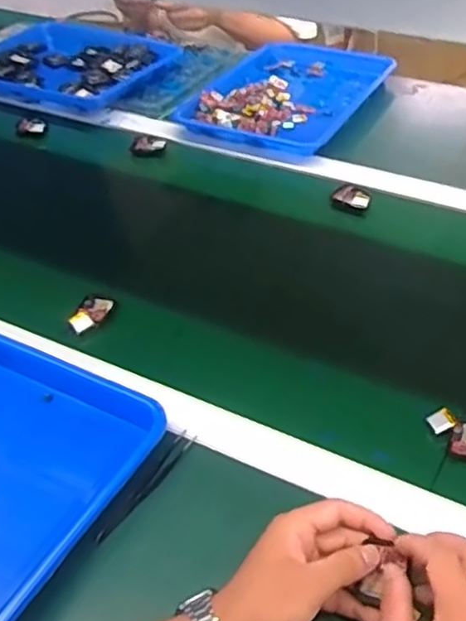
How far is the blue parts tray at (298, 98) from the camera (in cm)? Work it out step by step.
Opposite edges: (171, 118), (394, 64)
Real span ≈ 37.2 cm
Apparent span = √((394 − 171)² + (118 − 64)²) = 229 px
Focal length ≈ 660 px
Depth = focal length × real span / apparent span = 660 × 37.2 / 229 = 107.2 cm
